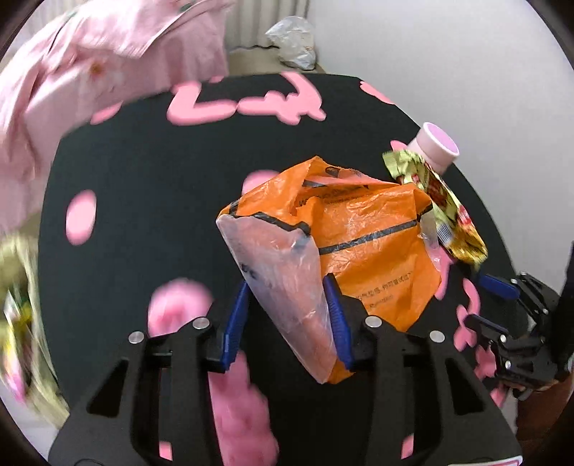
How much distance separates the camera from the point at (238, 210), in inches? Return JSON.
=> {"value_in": 5.0}
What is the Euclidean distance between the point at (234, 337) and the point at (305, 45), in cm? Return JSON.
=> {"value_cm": 175.2}
